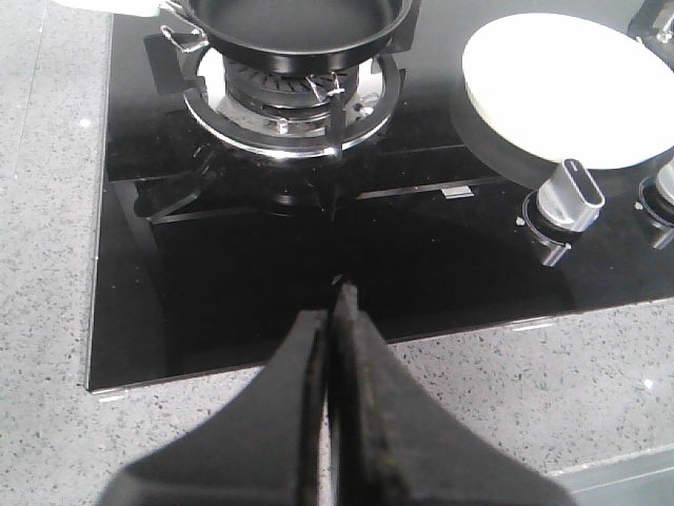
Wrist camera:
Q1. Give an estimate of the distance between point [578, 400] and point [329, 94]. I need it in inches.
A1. Just about 10 inches.

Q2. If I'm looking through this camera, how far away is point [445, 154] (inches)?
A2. 16 inches from the camera.

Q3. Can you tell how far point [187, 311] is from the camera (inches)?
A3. Its depth is about 12 inches.

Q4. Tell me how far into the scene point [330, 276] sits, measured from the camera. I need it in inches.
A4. Depth: 13 inches.

